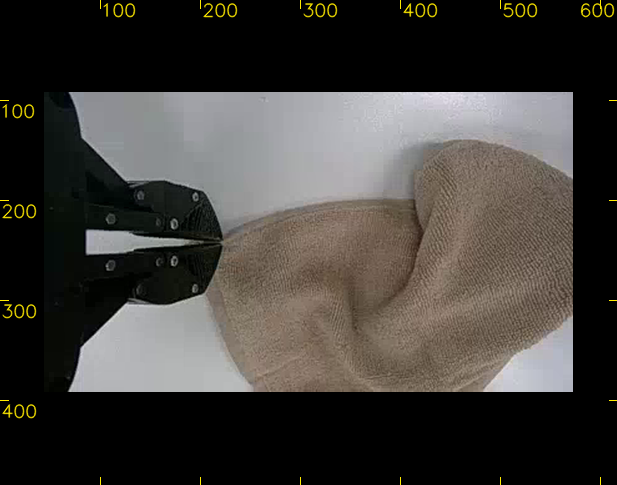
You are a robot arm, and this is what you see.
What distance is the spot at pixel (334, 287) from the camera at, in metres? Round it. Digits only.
0.23
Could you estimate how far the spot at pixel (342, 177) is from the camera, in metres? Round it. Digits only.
0.21
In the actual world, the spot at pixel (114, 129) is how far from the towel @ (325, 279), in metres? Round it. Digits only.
0.18
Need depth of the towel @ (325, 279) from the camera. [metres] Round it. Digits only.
0.23
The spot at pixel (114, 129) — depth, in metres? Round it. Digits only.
0.17
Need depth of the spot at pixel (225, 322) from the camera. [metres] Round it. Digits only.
0.23
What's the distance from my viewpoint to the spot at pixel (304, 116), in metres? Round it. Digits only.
0.19
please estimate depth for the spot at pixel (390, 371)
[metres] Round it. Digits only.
0.25
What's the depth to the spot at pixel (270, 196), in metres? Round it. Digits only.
0.20
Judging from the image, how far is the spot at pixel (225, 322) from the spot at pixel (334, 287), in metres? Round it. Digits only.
0.10
